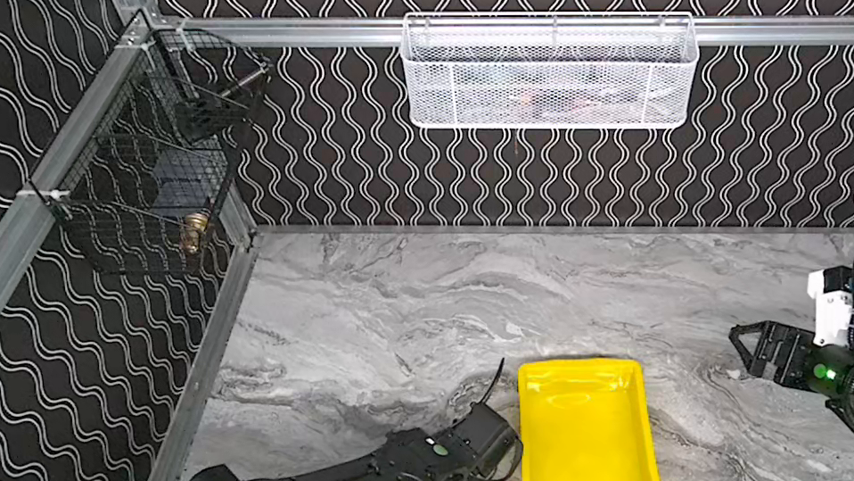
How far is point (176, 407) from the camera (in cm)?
105.0
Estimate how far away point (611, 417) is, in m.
0.991
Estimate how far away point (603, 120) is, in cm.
93.0
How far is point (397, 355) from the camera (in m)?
1.061
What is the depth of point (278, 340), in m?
1.075
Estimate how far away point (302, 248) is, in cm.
120.9
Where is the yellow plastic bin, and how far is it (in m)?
(588, 452), 0.935 m
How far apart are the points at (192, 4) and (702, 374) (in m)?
0.923
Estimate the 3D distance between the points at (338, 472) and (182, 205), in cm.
49.4
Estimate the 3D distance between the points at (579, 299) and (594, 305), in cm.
2.8
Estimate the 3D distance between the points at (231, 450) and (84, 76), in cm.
53.5
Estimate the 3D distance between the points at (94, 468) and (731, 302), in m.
0.970
